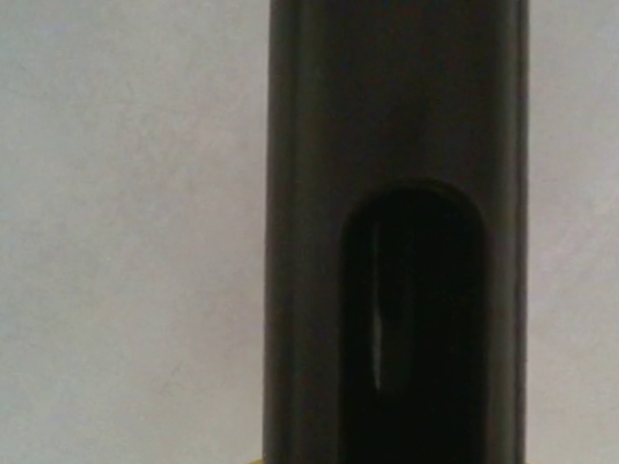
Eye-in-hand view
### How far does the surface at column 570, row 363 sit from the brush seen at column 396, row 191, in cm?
9.1

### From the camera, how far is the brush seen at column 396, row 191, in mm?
56

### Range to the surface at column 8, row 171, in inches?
4.9

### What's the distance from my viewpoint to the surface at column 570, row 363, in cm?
12.7

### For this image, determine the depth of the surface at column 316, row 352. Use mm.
57

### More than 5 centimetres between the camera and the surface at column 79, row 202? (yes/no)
yes

